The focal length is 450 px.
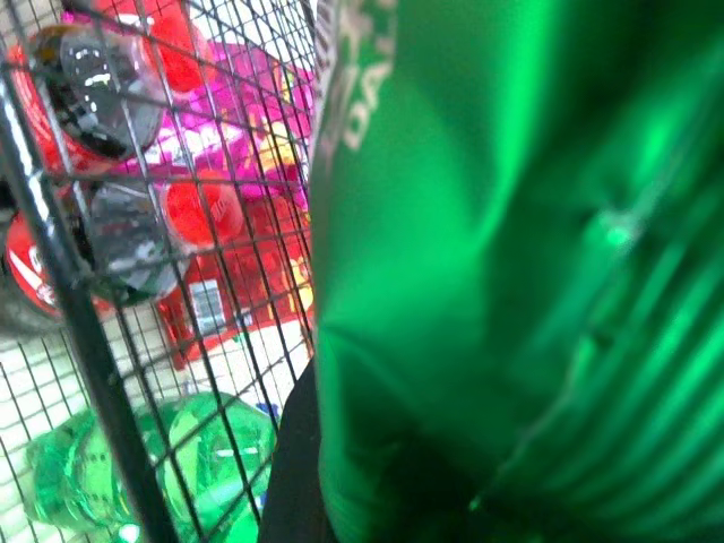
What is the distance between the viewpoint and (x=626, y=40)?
0.145ft

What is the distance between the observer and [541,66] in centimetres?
4.6

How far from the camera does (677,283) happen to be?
47 millimetres

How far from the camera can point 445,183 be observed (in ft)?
0.167

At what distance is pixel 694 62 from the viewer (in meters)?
0.042

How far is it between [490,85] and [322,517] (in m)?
0.059

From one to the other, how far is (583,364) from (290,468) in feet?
0.149

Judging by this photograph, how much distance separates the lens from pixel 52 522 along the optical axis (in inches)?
9.49

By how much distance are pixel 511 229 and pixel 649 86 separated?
0.067ft

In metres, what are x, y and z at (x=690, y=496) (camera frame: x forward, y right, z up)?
(0.050, 0.038, -0.026)

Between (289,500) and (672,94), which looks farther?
(289,500)

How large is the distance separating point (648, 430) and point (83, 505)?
0.878 feet

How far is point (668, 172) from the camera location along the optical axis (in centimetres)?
4.7

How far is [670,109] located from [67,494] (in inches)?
11.60

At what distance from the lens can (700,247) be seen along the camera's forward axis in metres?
0.044

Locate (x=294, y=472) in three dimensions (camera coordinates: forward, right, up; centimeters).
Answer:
(6.8, -1.0, -3.1)

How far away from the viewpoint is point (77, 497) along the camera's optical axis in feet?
0.744

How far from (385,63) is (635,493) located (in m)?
0.058

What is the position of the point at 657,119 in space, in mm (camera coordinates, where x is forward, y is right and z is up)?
(46, 31, 16)
